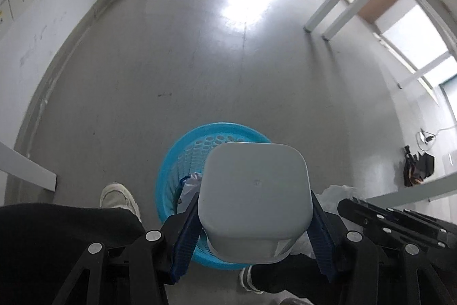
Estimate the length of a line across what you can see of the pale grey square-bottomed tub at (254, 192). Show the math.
True span ≈ 5.1 cm
Edge pixels: (197, 204), (312, 204)
Apparent span = 312 − 197 = 115 px
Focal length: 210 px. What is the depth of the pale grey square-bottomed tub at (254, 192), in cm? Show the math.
Distance = focal length × true span ÷ apparent span = 210 × 5.1 ÷ 115 = 9.3 cm
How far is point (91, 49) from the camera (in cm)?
54.5
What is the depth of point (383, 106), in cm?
121.2
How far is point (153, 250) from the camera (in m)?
0.067
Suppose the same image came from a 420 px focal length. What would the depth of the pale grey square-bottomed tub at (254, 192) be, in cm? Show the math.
Distance = focal length × true span ÷ apparent span = 420 × 5.1 ÷ 115 = 18.6 cm
